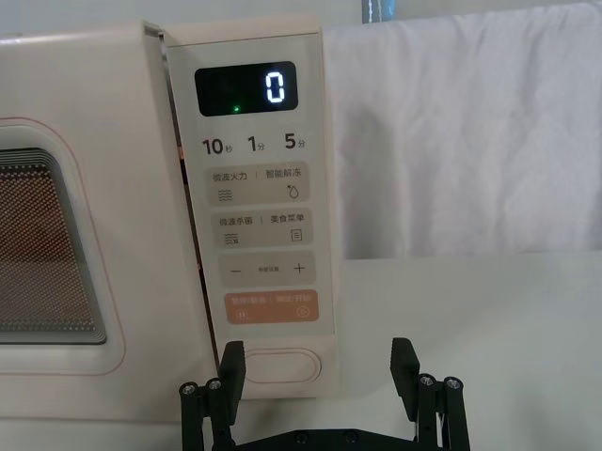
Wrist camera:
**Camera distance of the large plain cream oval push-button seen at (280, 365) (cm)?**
I'd estimate 25.0 centimeters.

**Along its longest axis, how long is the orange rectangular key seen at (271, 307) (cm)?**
5.9 centimeters, roughly.

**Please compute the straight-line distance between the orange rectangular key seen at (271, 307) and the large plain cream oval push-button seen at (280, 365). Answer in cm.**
Roughly 4.6 centimeters.

